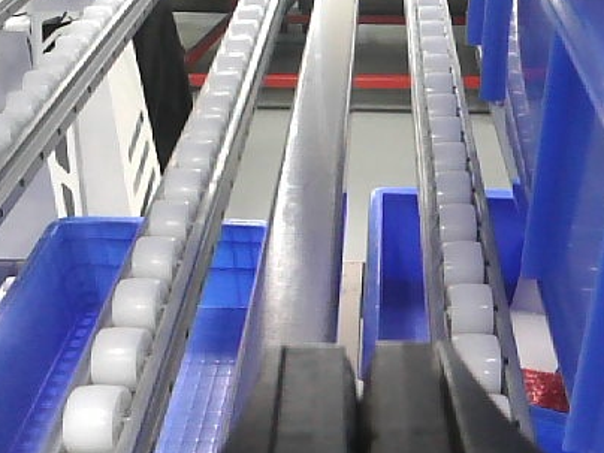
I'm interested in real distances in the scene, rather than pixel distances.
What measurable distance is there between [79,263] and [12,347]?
143mm

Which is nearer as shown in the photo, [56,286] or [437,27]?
[437,27]

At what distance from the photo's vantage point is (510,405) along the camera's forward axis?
35.5 centimetres

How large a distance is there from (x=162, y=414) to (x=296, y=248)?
102mm

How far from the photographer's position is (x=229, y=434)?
0.310ft

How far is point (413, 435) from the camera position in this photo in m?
0.093

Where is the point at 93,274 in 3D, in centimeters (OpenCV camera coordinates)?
(-28.6, 6.5, 104.7)

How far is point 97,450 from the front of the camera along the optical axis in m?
0.320

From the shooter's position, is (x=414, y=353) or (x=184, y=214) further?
(x=184, y=214)

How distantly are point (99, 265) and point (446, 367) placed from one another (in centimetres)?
98.7

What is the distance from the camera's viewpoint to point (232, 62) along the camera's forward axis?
623 millimetres

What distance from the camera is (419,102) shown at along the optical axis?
59.2cm

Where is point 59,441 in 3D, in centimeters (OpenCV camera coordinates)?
(-10.1, 9.0, 32.4)

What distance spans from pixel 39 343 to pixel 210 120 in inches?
21.18

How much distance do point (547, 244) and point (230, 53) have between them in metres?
0.387

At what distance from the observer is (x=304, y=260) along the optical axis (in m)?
0.378

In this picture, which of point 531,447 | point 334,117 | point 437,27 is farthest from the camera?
point 437,27

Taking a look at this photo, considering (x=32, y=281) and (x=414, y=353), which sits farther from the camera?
(x=32, y=281)

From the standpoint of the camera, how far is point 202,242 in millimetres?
434

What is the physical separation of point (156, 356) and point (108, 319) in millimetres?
44

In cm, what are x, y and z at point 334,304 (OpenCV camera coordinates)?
(1.6, 3.8, 36.2)

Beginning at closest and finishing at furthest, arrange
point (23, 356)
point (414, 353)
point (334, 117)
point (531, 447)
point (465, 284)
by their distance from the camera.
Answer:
1. point (531, 447)
2. point (414, 353)
3. point (465, 284)
4. point (334, 117)
5. point (23, 356)

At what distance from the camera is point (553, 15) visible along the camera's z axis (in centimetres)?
26.4
